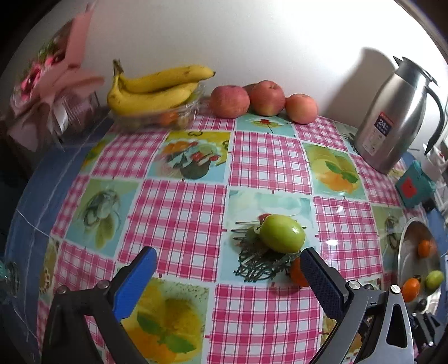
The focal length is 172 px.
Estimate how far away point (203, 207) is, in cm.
21.4
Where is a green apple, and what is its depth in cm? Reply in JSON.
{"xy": [281, 237], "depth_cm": 16.3}
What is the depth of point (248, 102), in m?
0.30
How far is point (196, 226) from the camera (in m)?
0.20
